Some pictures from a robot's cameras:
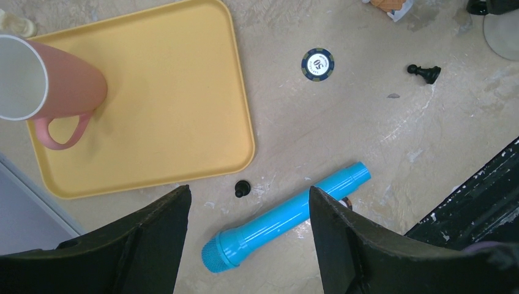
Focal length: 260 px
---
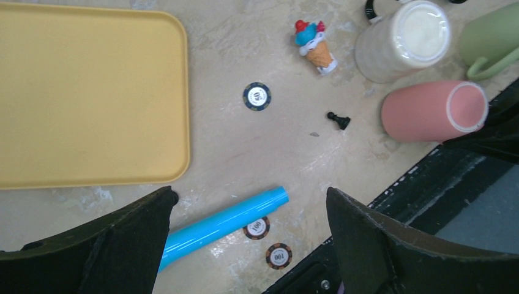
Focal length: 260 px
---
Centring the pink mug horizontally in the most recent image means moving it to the left.
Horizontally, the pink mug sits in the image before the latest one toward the left.
